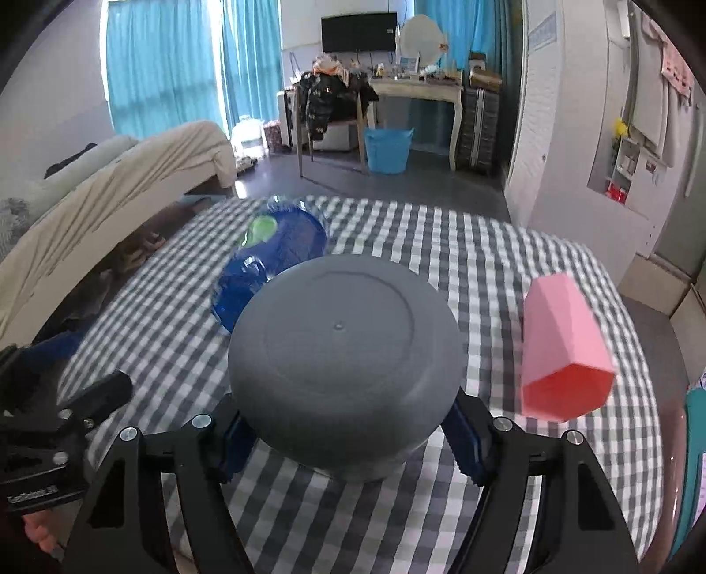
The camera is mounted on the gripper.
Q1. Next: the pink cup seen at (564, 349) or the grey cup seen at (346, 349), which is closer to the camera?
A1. The grey cup

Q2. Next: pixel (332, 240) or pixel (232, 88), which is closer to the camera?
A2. Pixel (332, 240)

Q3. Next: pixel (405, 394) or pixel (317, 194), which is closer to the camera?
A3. Pixel (405, 394)

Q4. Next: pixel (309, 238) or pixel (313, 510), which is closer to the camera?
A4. Pixel (313, 510)

